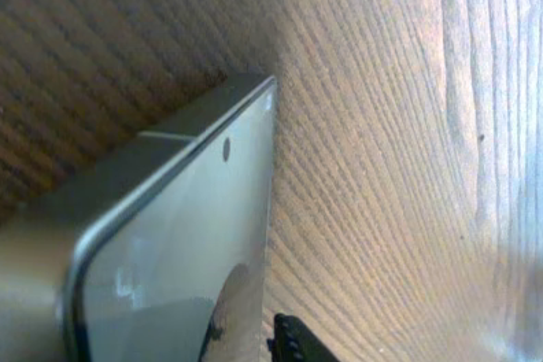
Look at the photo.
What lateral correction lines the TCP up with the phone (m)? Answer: left by 0.011
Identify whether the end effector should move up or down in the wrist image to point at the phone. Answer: up
